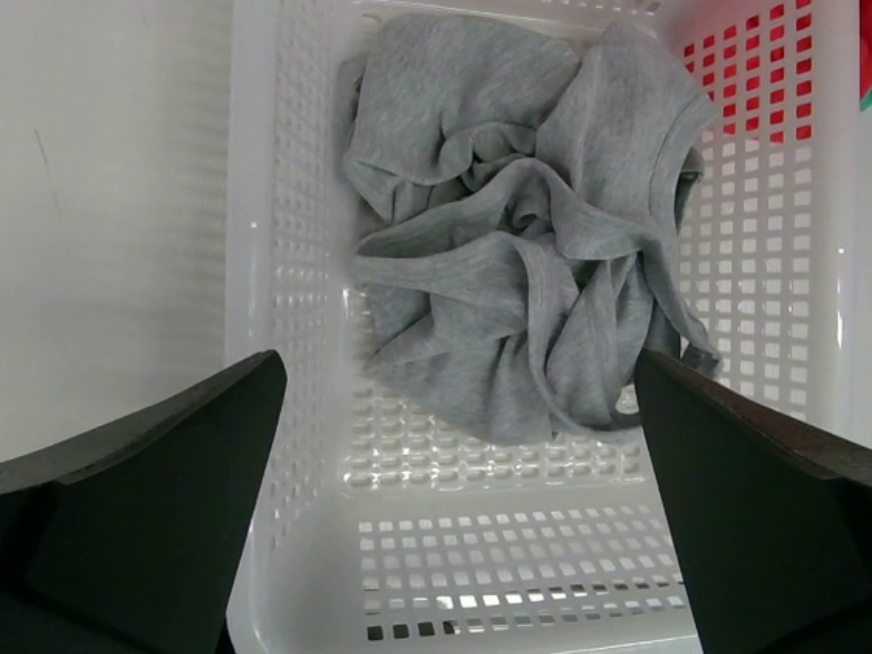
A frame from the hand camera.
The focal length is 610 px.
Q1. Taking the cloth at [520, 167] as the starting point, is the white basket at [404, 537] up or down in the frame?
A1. down

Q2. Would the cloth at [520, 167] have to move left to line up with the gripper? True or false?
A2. true

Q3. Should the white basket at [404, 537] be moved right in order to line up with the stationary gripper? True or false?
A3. true

